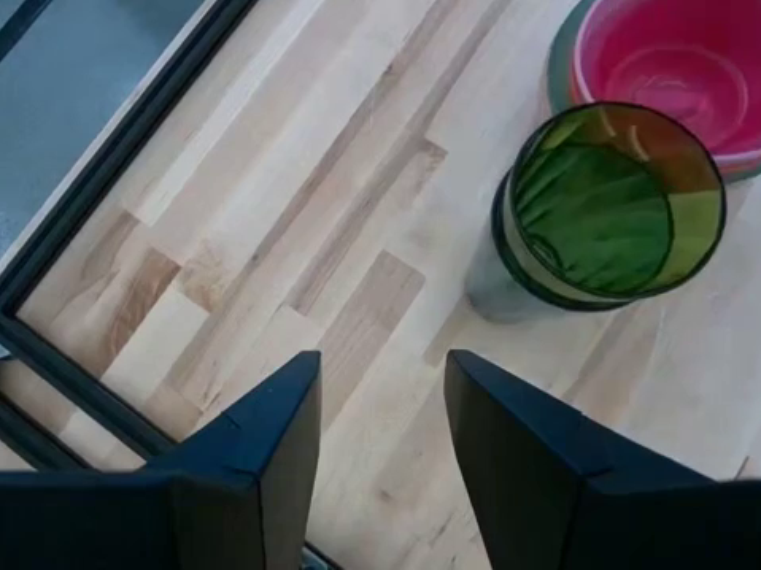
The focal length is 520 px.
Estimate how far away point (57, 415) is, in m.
0.411
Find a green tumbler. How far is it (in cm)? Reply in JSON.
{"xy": [609, 200], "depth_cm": 26.1}
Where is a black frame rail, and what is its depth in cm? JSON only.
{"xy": [32, 261], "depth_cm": 43.4}
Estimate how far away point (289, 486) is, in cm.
7.8
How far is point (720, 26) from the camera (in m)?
0.357
